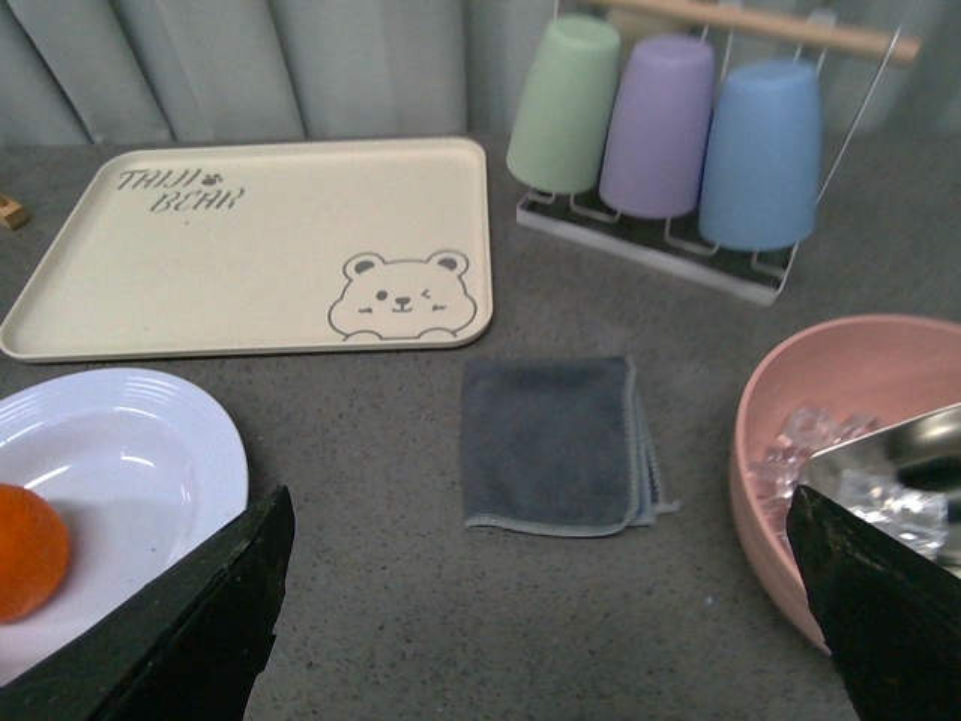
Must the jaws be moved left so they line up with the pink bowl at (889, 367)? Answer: no
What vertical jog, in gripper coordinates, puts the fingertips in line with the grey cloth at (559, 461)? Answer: 17.0 cm down
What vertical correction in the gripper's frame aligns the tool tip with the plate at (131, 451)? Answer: 17.4 cm down
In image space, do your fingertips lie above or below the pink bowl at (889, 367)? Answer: below
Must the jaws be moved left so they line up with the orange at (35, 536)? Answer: yes
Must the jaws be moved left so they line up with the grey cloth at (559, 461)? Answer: no
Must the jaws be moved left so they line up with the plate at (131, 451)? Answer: yes
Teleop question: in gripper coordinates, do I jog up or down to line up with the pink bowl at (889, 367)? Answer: down
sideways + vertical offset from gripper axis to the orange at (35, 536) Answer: 24.9 cm left, then 16.9 cm down
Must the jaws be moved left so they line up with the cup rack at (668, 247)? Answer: no
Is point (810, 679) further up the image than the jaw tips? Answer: no
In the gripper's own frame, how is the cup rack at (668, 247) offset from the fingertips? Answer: 14.7 cm right, then 9.2 cm down, then 40.6 cm forward
